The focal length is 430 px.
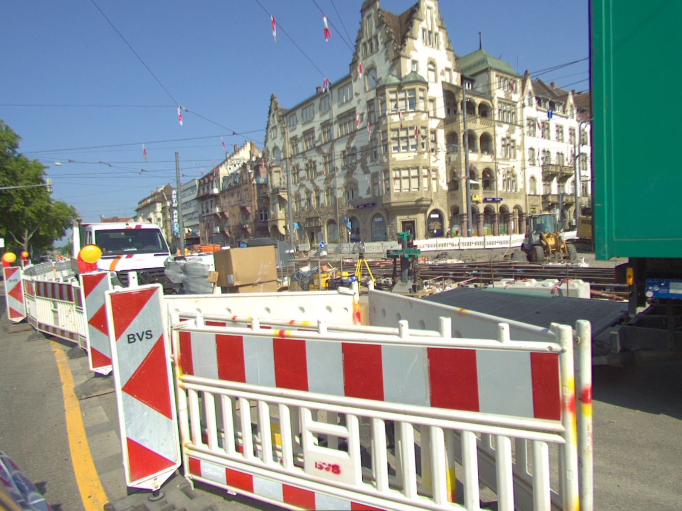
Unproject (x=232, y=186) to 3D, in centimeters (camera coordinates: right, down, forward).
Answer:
(-1927, -1197, 7553)

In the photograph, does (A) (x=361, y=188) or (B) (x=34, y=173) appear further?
(B) (x=34, y=173)

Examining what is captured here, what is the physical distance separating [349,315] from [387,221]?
3427cm

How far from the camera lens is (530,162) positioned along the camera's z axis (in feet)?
171

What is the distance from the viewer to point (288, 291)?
365 centimetres

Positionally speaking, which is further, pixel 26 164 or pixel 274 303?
pixel 26 164

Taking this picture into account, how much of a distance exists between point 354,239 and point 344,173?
24.0 feet

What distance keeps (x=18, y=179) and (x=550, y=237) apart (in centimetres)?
5376

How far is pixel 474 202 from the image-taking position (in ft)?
138

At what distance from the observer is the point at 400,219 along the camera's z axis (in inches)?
1607

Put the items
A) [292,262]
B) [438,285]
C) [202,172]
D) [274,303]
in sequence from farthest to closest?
[202,172], [292,262], [438,285], [274,303]

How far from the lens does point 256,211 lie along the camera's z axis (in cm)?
6785

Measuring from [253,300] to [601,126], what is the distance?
382cm

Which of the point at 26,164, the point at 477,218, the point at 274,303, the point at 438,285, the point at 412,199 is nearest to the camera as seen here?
the point at 274,303

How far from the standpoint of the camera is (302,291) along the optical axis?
12.0ft

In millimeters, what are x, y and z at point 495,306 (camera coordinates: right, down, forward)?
(1886, 609, 5205)

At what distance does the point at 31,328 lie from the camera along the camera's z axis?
8660 millimetres

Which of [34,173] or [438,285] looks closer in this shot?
[438,285]

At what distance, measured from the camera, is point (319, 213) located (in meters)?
52.1

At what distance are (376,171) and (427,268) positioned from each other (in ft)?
79.1

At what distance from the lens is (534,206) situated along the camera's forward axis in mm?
52088

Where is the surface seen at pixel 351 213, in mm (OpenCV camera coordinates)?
(1208, -4466, 46773)

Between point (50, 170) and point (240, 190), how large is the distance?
2805 centimetres
